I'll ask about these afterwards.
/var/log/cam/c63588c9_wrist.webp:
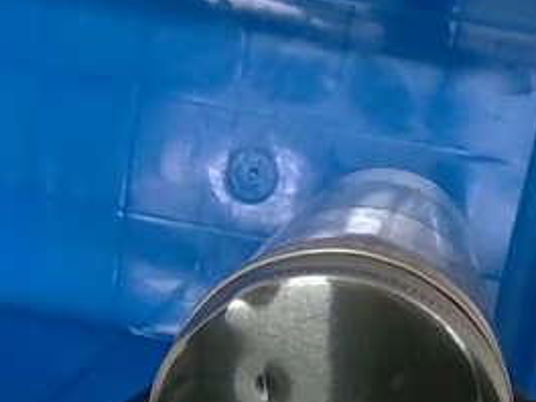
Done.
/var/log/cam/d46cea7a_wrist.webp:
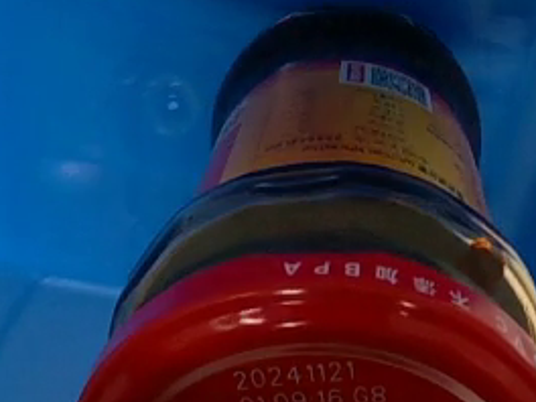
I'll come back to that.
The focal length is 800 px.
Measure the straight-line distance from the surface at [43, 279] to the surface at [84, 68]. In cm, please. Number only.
6.9
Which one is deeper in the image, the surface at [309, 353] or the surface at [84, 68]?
surface at [84, 68]
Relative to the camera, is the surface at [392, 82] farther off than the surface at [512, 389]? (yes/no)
Yes.
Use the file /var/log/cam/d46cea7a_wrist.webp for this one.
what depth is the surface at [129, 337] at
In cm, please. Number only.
8.5
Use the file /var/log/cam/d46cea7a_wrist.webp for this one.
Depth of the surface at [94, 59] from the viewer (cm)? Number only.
22.4
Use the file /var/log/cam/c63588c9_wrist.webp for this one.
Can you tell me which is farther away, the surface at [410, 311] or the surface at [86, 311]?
surface at [86, 311]
